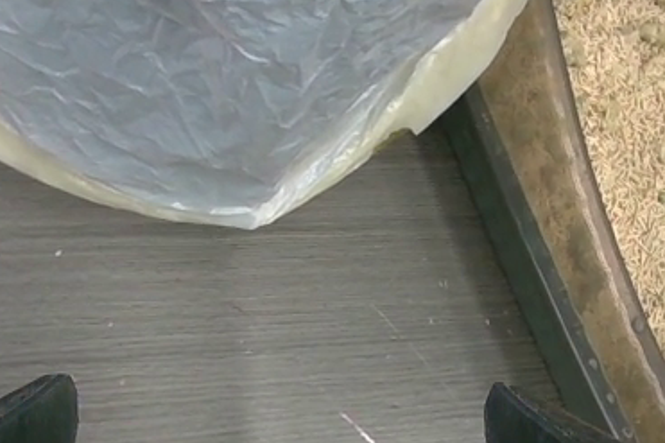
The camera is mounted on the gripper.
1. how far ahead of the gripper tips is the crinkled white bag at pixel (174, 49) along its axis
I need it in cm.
roughly 9.8 cm
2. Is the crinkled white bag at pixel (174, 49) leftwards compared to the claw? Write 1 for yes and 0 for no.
1
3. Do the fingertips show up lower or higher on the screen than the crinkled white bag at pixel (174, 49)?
lower
